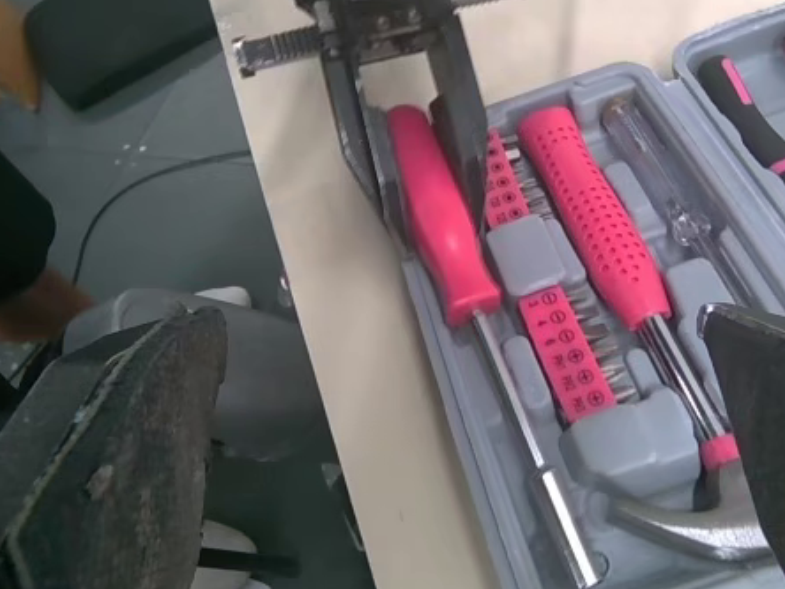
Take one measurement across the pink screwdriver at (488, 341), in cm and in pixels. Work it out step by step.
True size ≈ 16.6 cm
Edge pixels: (392, 111), (590, 586)
Size in pixels = √((590 − 392)² + (586 − 111)²) = 515 px
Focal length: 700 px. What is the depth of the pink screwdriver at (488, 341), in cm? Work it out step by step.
Distance from the camera = focal length × true size / size in pixels = 700 × 16.6 / 515 = 22.6 cm
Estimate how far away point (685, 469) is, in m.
0.199
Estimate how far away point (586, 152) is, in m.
0.265
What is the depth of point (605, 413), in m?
0.209
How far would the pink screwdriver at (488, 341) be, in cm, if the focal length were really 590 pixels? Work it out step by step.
Distance from the camera = focal length × true size / size in pixels = 590 × 16.6 / 515 = 19.0 cm
